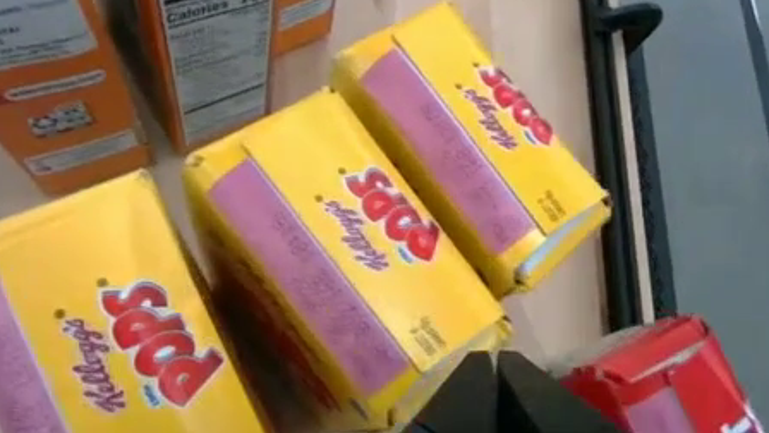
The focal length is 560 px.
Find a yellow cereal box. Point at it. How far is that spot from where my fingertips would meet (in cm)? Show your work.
Where the fingertips would meet: pixel (495, 375), depth ≈ 10.9 cm
Yellow cereal box: pixel (517, 201), depth ≈ 13.1 cm
Forward = object depth - fingertip depth = 13.1 - 10.9 = 2.2 cm
Right of the fingertips ≈ 0.7 cm
Down from the fingertips ≈ -3.7 cm
Distance = √(forward² + right² + down²) = √(2.2² + 0.7² + (-3.7)²) = 4.4 cm
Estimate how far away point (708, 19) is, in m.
1.87
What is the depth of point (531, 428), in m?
0.08
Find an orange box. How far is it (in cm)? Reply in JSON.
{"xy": [2, 28], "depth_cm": 13.5}
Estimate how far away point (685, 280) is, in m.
1.58
